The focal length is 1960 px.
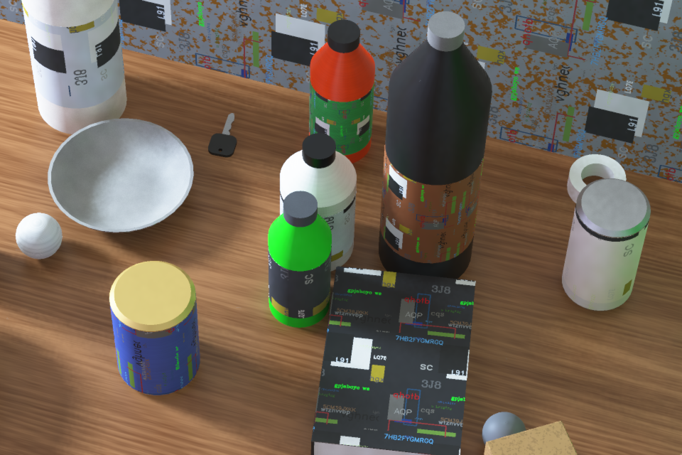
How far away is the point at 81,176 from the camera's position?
74.18 inches

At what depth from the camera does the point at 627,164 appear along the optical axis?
2211 mm

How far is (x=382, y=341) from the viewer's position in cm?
174.9

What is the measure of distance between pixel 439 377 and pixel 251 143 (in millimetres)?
339

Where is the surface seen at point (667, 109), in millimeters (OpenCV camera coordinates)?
(354, -128, 2122)

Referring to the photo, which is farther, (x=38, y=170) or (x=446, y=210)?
(x=38, y=170)

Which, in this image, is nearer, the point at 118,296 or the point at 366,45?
the point at 118,296

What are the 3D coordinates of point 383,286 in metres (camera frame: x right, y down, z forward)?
(0.039, 0.053, 1.785)

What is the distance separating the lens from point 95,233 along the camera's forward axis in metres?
1.852

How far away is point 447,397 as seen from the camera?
171.5cm

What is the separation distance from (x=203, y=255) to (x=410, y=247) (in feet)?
0.665

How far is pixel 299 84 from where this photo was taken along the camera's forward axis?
2270 mm

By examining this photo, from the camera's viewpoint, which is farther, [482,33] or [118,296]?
[482,33]

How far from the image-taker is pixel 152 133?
189.7 centimetres

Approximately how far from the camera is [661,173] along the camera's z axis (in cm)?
220.6

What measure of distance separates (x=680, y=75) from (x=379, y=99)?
1.187ft

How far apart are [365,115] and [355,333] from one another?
230 mm
